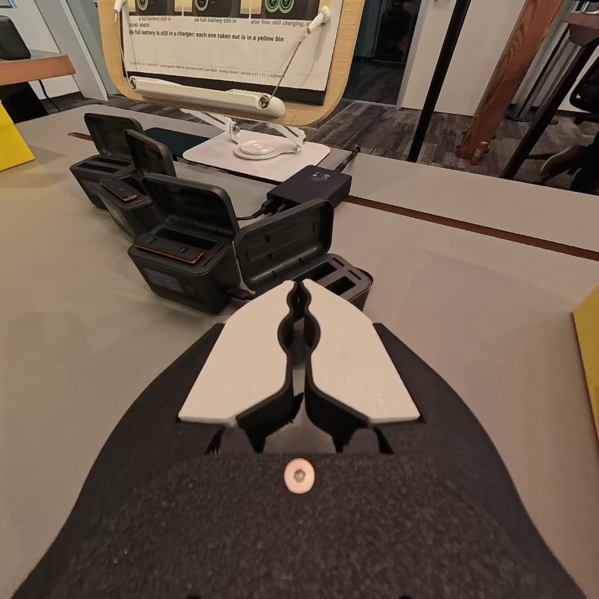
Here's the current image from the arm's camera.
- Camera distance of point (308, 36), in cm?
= 24.8
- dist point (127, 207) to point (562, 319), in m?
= 0.406
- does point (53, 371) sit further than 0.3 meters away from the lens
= no
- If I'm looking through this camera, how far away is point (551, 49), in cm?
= 260.4
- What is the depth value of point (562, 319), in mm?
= 218
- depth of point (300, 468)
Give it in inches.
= 2.0
